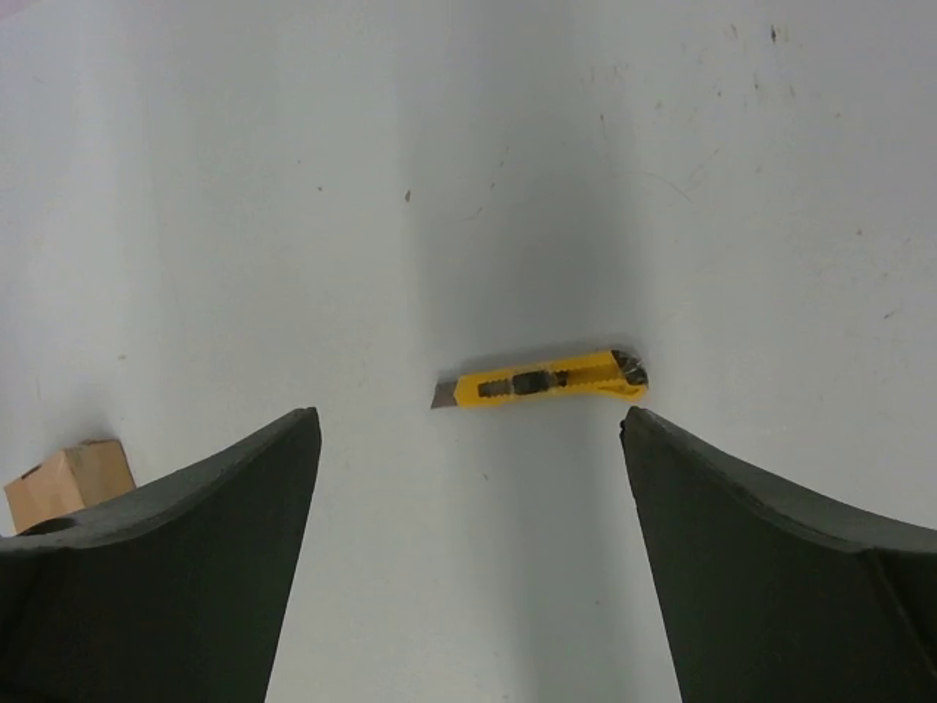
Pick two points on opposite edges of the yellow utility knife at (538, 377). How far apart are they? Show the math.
Physical size ≈ 14.0 cm
Opposite edges: (445, 381), (646, 374)
Apparent size = √((646 - 445)² + (381 - 374)²) = 201 px
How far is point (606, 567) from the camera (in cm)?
37.1
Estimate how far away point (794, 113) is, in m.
0.33
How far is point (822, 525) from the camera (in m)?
0.07
